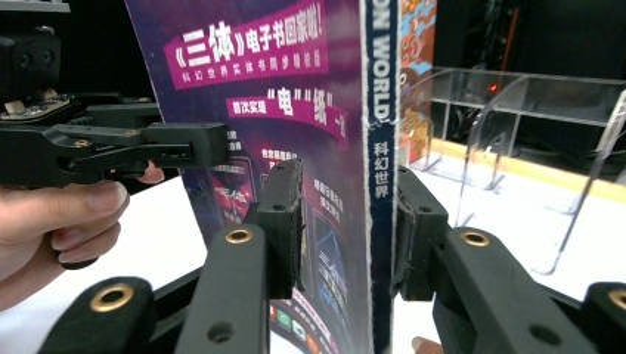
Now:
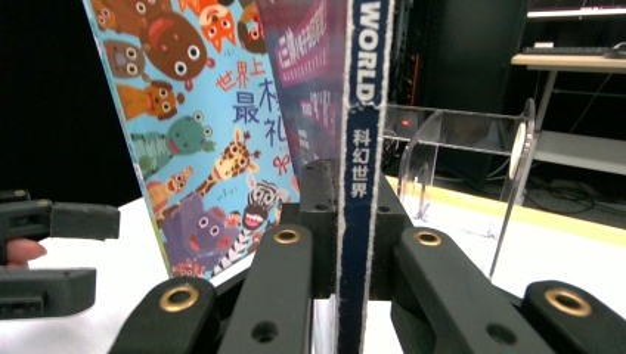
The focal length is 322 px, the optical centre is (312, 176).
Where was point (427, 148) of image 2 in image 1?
[506, 115]
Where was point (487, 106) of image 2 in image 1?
[604, 67]
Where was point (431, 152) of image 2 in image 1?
[511, 121]
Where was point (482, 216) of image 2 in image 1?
[568, 192]
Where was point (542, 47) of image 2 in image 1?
out of view
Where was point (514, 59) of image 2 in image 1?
out of view
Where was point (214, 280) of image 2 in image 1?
hidden
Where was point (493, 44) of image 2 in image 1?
out of view
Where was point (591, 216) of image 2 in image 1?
out of view
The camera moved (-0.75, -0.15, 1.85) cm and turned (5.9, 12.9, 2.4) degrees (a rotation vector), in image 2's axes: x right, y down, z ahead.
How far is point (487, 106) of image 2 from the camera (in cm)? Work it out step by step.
In image 1: (604, 67)
Lens distortion: small
Corrected for the turn = (604, 67) rotated by (-5.9, -12.9, -2.4) degrees = (484, 107)
Parallax in x = 484 - 487 = -3 px, too small to triangulate
Depth by eye ~ 147.0 cm
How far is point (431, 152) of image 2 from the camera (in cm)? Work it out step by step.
In image 1: (511, 121)
Lens distortion: small
Corrected for the turn = (511, 121) rotated by (-5.9, -12.9, -2.4) degrees = (419, 153)
Parallax in x = 419 - 431 = -12 px
Pixels from centre = 419 - 312 = 107 px
Depth = (focal length * move right - pixels from centre * move ahead) / parallax = (322 * (-0.75) - 107 * 1.85) / (-12) = (-241.5 - 197.95) / (-12) = -439.45 / (-12) = 36.6 cm
